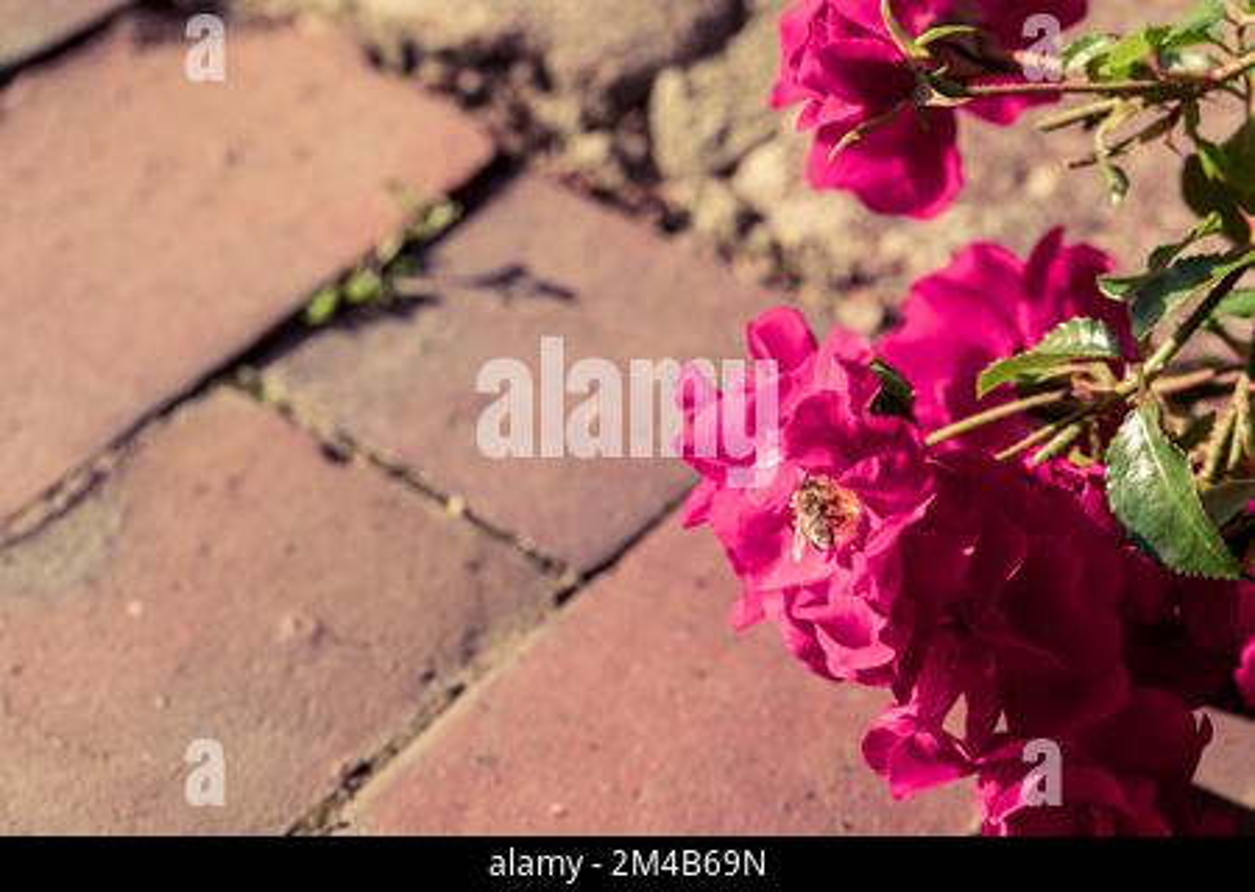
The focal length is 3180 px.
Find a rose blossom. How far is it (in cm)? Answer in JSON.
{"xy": [812, 497], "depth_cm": 47.2}
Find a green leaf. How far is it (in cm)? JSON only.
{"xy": [1164, 500], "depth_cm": 46.5}
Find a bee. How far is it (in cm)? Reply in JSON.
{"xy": [821, 514], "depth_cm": 47.0}
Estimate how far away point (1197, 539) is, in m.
0.46
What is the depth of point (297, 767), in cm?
61.9
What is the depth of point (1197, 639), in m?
0.50
